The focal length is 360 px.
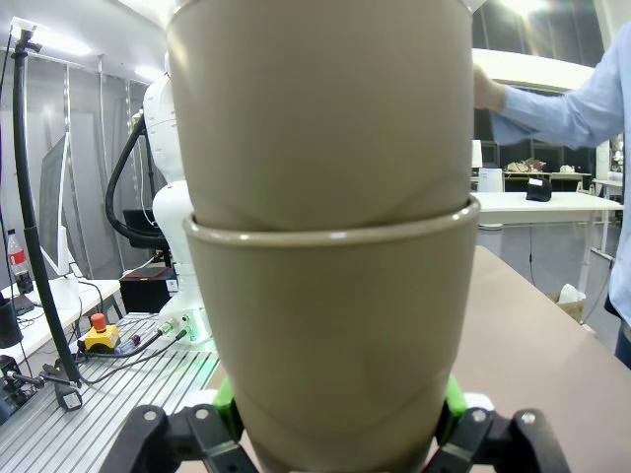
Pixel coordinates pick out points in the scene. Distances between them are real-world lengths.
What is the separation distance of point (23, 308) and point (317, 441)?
113.3 centimetres

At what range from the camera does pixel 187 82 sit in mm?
62

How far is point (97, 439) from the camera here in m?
0.492

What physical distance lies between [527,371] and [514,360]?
0.112 feet

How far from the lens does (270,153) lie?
0.197 ft

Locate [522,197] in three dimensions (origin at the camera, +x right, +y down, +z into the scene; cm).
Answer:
(121.6, -30.2, 182.5)

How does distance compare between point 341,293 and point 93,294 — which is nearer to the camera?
point 341,293

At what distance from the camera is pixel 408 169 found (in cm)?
6.2

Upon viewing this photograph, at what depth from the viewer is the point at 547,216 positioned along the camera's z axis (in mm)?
1542

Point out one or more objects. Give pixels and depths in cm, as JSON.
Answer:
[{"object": "lowest cup", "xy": [325, 345], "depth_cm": 7.0}]

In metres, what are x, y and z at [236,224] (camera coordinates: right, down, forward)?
(-0.015, -0.005, 0.067)

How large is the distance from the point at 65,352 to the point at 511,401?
2.234ft

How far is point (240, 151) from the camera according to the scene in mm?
62

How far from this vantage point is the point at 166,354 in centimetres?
78.9

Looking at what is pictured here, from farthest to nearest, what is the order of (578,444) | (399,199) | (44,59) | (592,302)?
(44,59) > (592,302) > (578,444) > (399,199)

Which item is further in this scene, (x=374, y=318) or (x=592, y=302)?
(x=592, y=302)

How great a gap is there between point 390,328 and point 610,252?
459.1cm

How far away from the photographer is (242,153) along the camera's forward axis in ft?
0.202
